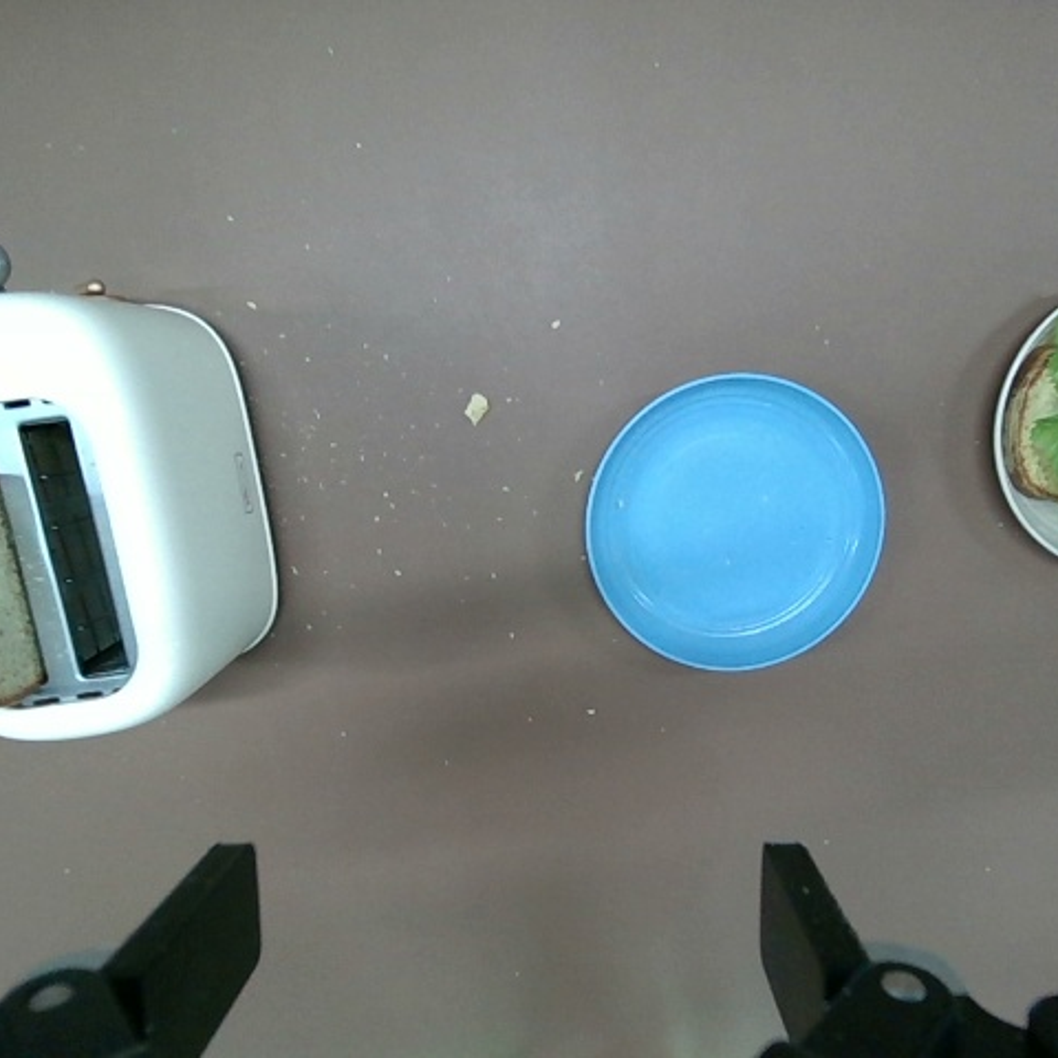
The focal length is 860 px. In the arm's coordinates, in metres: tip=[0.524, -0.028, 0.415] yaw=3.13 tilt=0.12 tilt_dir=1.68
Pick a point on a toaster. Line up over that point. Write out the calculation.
Toaster: pixel (102, 406)
Going straight down, the gripper lands at: (542, 501)
Offset right in the picture ≈ -0.205 m
Offset up in the picture ≈ 0.077 m
Picture right, in the arm's axes = (cos(yaw), sin(yaw)) = (cos(3.13), sin(3.13)) = (-1.000, 0.012)
Picture up, in the arm's axes = (-sin(yaw), cos(yaw)) = (-0.012, -1.000)
Move = offset right · picture right + offset up · picture up = -0.205 · (-1.000, 0.012) + 0.077 · (-0.012, -1.000) = (0.204, -0.079) m
Goal = tip + move = (0.524, -0.028) + (0.204, -0.079) = (0.728, -0.107) m
Length of the move = √(0.204² + (-0.079)²) = 0.219 m
Lined up to begin with (within 0.02 m)? 0.219 ≥ 0.02, so no
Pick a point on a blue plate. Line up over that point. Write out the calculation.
Blue plate: pixel (732, 530)
Going straight down, the gripper lands at: (542, 501)
Offset right in the picture ≈ 0.128 m
Offset up in the picture ≈ -0.022 m
Picture right, in the arm's axes = (cos(yaw), sin(yaw)) = (cos(3.13), sin(3.13)) = (-1.000, 0.012)
Picture up, in the arm's axes = (-sin(yaw), cos(yaw)) = (-0.012, -1.000)
Move = offset right · picture right + offset up · picture up = 0.128 · (-1.000, 0.012) + (-0.022) · (-0.012, -1.000) = (-0.128, 0.024) m
Goal = tip + move = (0.524, -0.028) + (-0.128, 0.024) = (0.396, -0.004) m
Length of the move = √((-0.128)² + 0.024²) = 0.130 m
Lined up to begin with (within 0.02 m)? 0.130 ≥ 0.02, so no
